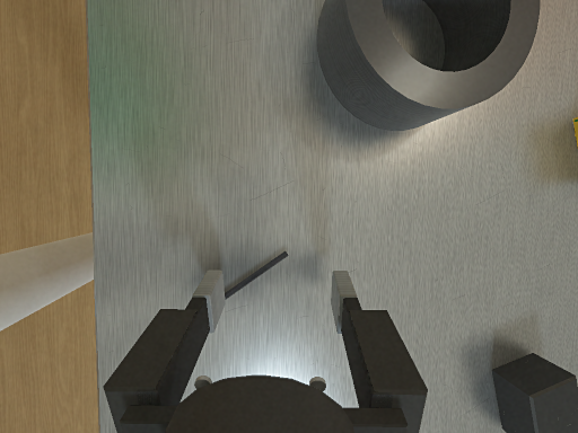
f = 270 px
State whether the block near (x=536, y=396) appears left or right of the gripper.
Right
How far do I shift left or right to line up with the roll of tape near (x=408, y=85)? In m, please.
Right: 0.068 m
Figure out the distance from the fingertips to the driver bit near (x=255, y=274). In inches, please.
Approximately 0.8 in
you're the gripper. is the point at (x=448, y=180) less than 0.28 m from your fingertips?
Yes
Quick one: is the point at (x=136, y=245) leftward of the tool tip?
Yes
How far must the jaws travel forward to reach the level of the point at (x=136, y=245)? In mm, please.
Approximately 8 mm
